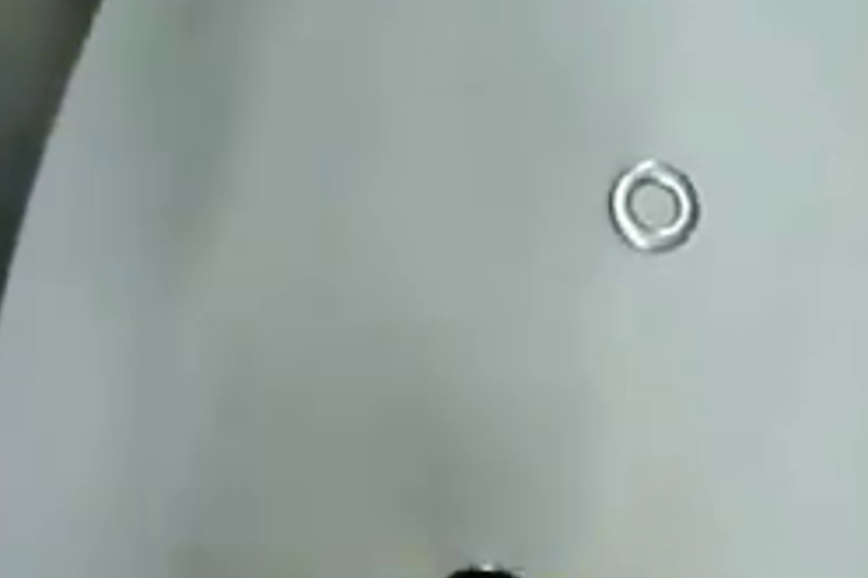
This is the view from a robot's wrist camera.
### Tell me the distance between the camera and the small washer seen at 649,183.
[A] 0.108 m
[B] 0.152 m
B

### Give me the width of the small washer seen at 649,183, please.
0.019 m

